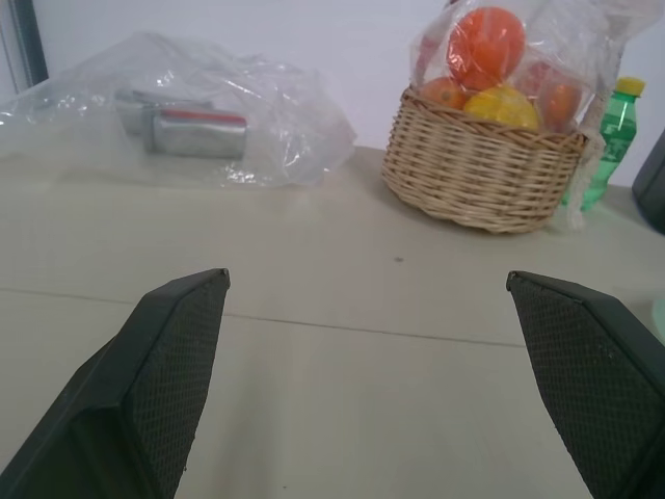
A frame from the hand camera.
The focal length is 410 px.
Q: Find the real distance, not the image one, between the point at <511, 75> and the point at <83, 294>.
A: 39.4 cm
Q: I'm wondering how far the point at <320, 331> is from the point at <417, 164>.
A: Approximately 22.8 cm.
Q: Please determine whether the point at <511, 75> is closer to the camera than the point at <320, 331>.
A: No.
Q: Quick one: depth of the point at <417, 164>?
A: The point at <417, 164> sits about 41.8 cm away.
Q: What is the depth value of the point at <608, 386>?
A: It's roughly 6.6 cm from the lens.
